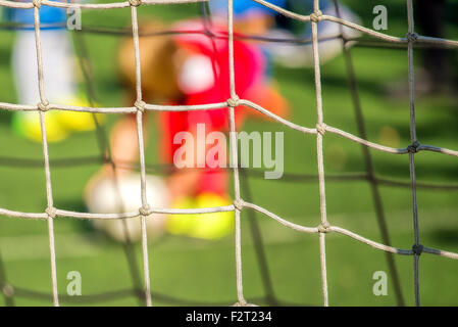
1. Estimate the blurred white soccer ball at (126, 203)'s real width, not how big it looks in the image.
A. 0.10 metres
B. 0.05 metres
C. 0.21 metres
C.
